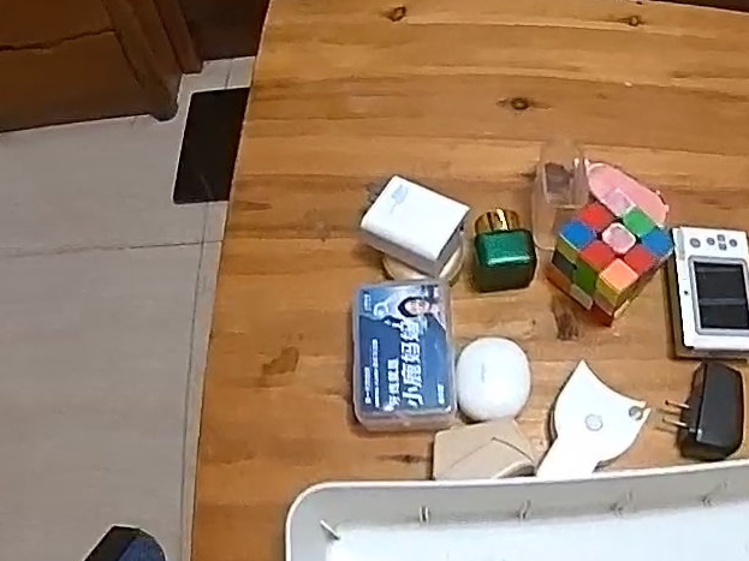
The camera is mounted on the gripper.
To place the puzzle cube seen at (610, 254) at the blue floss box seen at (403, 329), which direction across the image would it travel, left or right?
left
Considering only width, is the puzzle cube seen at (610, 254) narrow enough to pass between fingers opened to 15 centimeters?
yes
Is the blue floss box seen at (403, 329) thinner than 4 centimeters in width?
no
